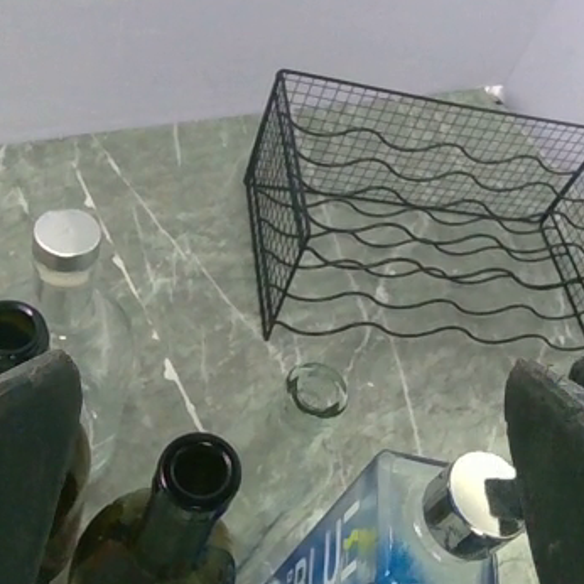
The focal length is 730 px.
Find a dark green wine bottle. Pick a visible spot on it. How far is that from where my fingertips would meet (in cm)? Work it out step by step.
Where the fingertips would meet: pixel (288, 365), depth ≈ 14.9 cm
Dark green wine bottle: pixel (154, 566), depth ≈ 29.0 cm
Forward = object depth - fingertip depth = 29.0 - 14.9 = 14.1 cm
Right of the fingertips ≈ -6.0 cm
Down from the fingertips ≈ 9.7 cm
Distance = √(forward² + right² + down²) = √(14.1² + (-6.0)² + 9.7²) = 18.1 cm
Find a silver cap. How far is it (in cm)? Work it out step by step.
Position in the image: (471, 493)
Edge pixels: (450, 465), (500, 545)
Apparent span = √((500 - 450)² + (545 - 465)²) = 94 px
Actual span ≈ 3.1 cm
Depth = focal length · actual span / apparent span = 730 · 3.1 / 94 = 24.1 cm
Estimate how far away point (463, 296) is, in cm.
76.6
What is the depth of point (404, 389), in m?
0.667
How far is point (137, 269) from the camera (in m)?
0.658
